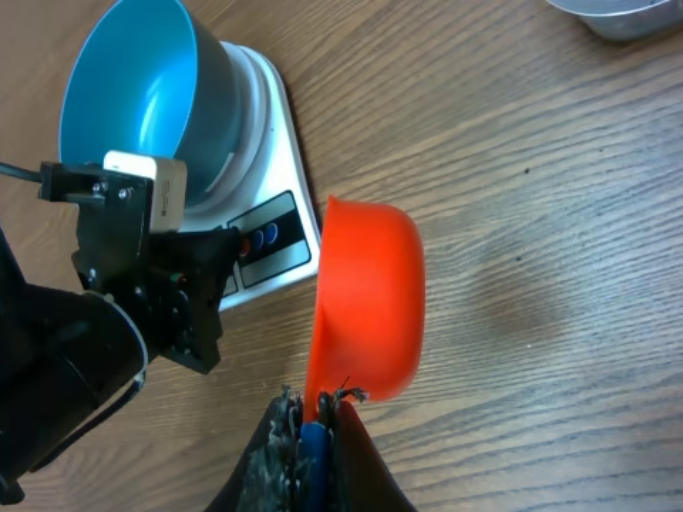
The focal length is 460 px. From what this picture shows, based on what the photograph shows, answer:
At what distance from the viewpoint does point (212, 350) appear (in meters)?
0.278

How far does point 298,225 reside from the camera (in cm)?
33.2

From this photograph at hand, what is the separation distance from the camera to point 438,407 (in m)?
0.282

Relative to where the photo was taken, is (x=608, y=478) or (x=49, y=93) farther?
(x=49, y=93)

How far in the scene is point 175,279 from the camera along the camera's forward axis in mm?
256

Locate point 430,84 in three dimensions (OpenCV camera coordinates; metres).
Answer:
(0.059, -0.114, 0.309)

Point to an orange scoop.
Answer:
(372, 300)

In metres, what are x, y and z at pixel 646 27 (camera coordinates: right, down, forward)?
(0.152, -0.114, 0.234)

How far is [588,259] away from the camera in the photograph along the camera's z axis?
24.9 centimetres

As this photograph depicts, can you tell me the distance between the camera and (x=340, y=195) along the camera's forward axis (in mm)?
337

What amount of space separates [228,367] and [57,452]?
0.162m

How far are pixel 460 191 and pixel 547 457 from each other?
0.157m

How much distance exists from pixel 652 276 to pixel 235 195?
27.6 cm

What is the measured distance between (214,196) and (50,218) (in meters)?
0.347

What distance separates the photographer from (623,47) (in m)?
0.251

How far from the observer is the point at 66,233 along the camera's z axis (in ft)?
1.783

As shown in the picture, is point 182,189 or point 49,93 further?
point 49,93

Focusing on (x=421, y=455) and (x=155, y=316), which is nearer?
(x=155, y=316)
